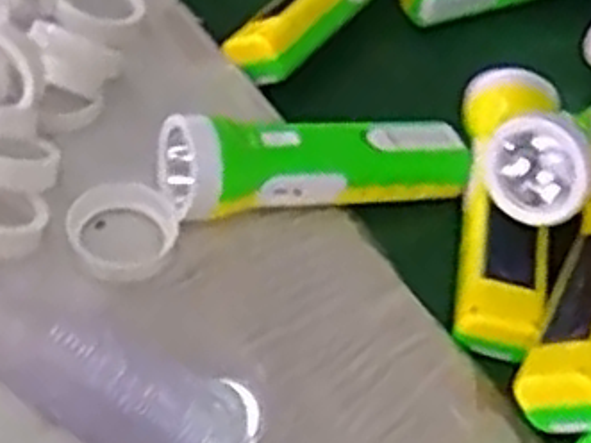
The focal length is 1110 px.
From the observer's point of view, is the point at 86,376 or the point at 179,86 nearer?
the point at 86,376

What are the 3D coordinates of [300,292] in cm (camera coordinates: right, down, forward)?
(0.3, 3.4, 54.1)

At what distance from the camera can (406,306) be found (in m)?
0.548

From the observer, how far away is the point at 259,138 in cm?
54.3

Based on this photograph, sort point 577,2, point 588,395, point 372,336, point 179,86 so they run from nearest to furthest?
point 588,395 < point 372,336 < point 179,86 < point 577,2

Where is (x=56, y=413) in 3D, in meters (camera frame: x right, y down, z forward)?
(-0.102, 0.081, 0.484)

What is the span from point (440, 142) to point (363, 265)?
0.079 meters

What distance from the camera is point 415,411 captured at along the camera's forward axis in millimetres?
510

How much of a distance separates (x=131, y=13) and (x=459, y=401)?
0.271 meters

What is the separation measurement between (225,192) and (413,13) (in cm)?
22.1

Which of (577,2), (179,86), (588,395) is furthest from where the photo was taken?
(577,2)

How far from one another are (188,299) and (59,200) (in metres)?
0.081

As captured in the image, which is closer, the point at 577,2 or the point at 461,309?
the point at 461,309

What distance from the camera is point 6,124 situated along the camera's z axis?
53.5cm

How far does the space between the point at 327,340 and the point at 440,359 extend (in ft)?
0.176

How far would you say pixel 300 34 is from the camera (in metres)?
0.621

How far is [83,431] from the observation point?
1.581ft

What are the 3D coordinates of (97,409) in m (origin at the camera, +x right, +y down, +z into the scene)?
(-0.085, 0.080, 0.488)

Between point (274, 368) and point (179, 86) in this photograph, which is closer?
point (274, 368)

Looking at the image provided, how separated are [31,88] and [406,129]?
7.60 inches

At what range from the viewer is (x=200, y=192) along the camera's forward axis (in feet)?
1.730

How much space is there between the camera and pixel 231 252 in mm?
552

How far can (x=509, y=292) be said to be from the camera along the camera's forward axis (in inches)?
20.99
